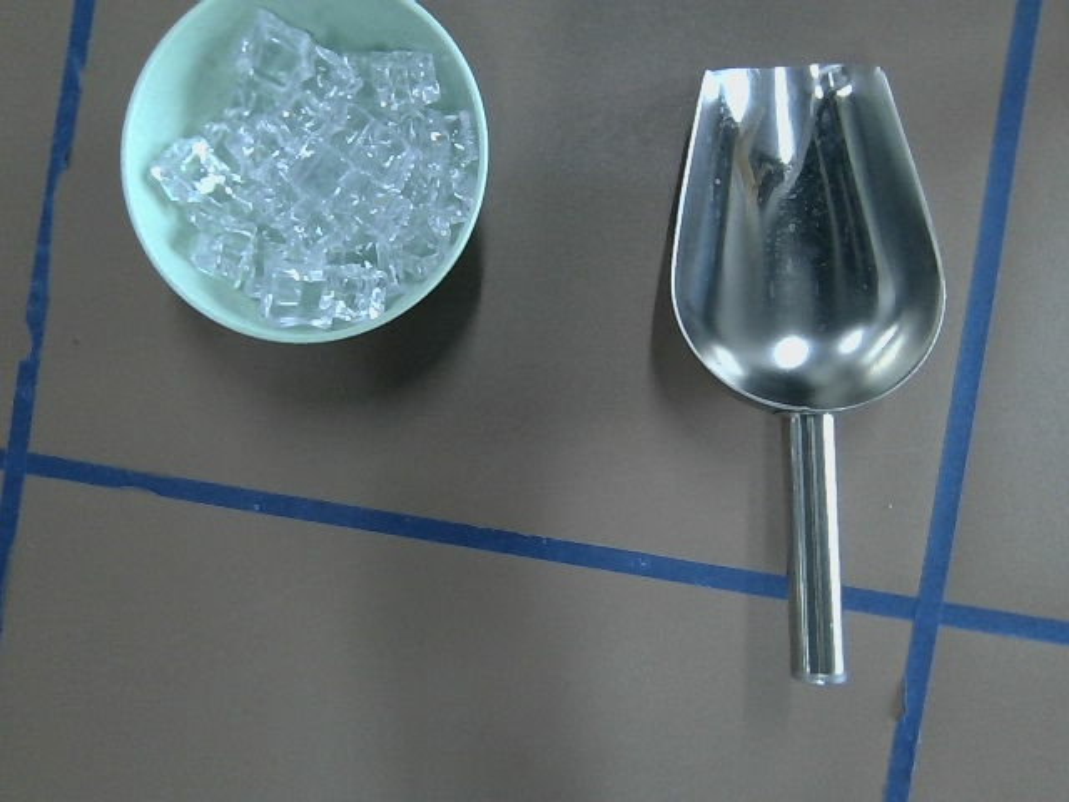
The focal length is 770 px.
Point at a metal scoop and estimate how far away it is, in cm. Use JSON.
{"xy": [805, 251], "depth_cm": 30.1}
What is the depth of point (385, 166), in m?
0.296
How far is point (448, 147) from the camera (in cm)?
29.2
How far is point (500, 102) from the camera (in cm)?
33.2
